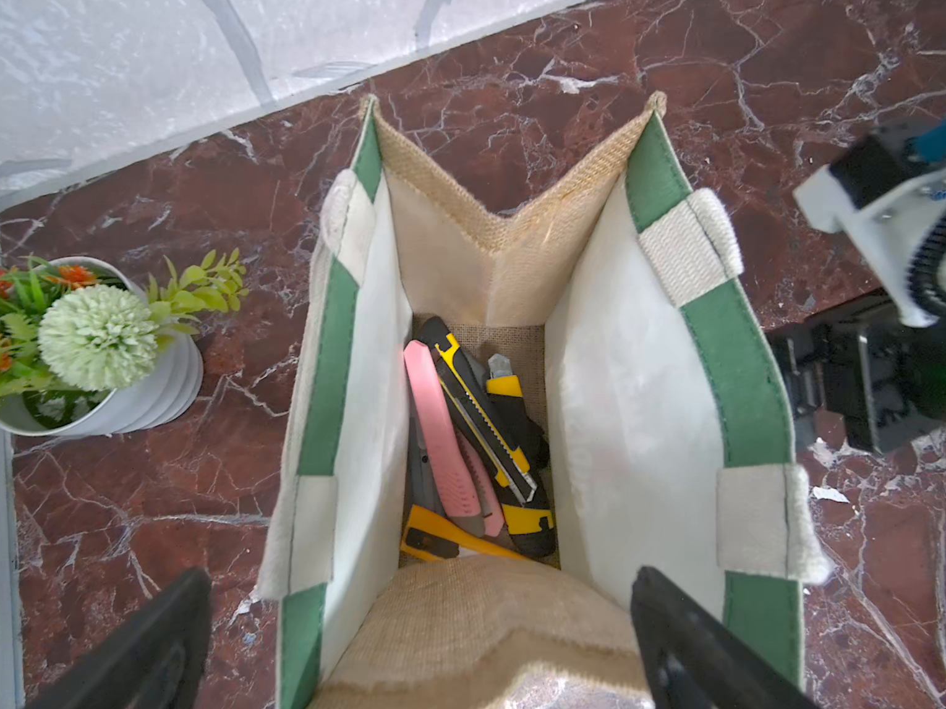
Q1. Gripper needs to go left or right to reach the potted plant seen at x=62, y=349?
A1. Left

Q2. 3 inches forward along the gripper axis — would that still leave it short of the potted plant seen at x=62, y=349?
A2. Yes

